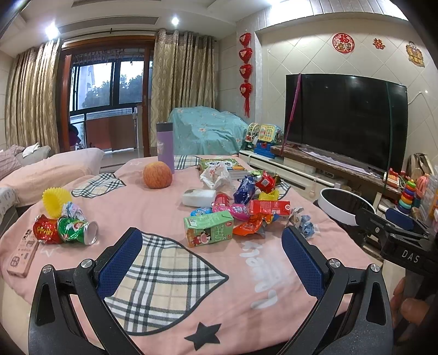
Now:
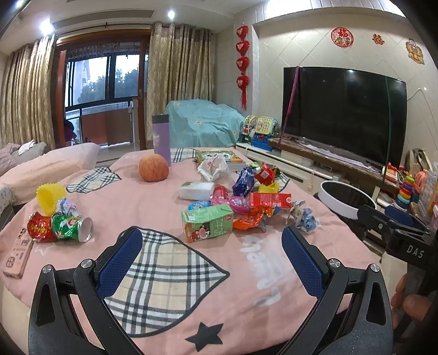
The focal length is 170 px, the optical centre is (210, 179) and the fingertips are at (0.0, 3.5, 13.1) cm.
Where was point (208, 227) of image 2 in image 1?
[209, 233]
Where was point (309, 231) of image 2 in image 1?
[307, 238]
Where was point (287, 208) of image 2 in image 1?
[285, 215]
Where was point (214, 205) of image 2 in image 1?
[215, 212]
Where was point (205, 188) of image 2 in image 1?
[207, 196]
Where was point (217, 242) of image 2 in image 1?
[218, 247]
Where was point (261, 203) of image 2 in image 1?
[260, 210]
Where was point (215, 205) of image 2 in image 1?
[216, 212]
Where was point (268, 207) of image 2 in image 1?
[267, 214]
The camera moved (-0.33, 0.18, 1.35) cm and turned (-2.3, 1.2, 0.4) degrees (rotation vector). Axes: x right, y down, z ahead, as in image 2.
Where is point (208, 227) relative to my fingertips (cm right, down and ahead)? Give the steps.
In image 1: (209, 233)
Lens distortion: small
Without the rotation = (209, 233) rotated by (2.3, -1.2, -0.4) degrees = (206, 226)
Shift in x = 206 − 208 = -2 px, too small to triangulate
Estimated depth ≈ 27.3 cm
Right of the camera ≈ -0.4 cm
Down from the camera ≈ 7.9 cm
From the fingertips = (right, down, depth) − fingertips = (-0.4, 7.9, 27.3) − (0.0, 3.5, 13.1) = (-0.4, 4.4, 14.2) cm
Between the fingers? no
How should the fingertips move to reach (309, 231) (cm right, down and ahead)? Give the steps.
In image 1: (307, 238)
Lens distortion: too large to triangulate
Estimated depth ≈ 27.5 cm
Right of the camera ≈ 19.0 cm
Down from the camera ≈ 10.1 cm
From the fingertips = (right, down, depth) − fingertips = (19.0, 10.1, 27.5) − (0.0, 3.5, 13.1) = (19.0, 6.6, 14.4) cm
Between the fingers? no
